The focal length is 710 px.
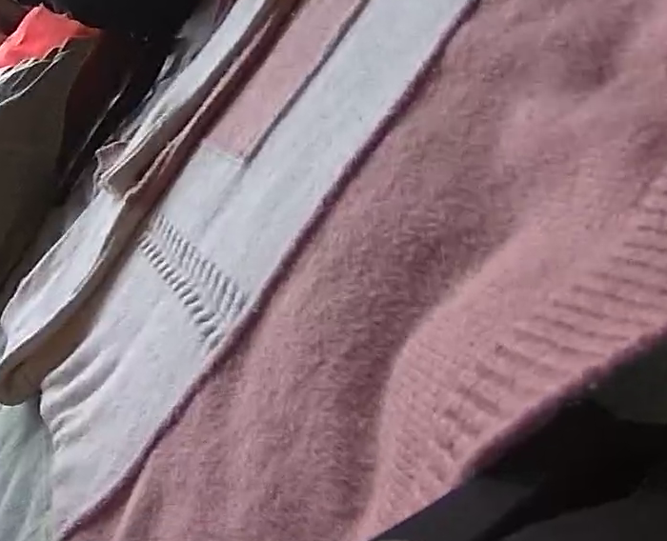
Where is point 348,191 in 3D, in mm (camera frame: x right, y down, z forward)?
(5, -24, 222)

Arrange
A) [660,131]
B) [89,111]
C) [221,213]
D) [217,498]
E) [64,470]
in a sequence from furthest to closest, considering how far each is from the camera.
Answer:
[89,111] > [221,213] > [64,470] > [217,498] > [660,131]

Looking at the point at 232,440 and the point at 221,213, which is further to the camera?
the point at 221,213

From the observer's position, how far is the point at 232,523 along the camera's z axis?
171mm

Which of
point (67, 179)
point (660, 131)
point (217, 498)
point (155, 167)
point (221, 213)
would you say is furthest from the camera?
point (67, 179)

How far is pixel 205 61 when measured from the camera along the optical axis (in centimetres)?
43.4

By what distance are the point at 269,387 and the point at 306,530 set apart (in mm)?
51

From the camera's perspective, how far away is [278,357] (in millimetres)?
200

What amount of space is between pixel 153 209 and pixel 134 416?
163 millimetres

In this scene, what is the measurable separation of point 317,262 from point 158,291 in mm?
115

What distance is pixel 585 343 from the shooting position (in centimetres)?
9.3

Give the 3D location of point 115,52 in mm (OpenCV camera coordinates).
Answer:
(-257, -260, 793)

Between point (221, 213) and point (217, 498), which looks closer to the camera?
point (217, 498)

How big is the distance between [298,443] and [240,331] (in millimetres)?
59

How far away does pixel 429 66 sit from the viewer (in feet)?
0.747

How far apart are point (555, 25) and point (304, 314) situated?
0.111 meters

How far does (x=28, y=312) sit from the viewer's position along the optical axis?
439mm

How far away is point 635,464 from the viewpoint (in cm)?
8.9

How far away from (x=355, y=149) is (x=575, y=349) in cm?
15.4

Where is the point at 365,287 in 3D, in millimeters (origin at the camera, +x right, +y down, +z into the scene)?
(9, 5, 191)

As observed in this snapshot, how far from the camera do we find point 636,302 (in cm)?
9.2

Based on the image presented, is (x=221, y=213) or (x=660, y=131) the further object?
(x=221, y=213)

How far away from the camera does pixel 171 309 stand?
11.03 inches
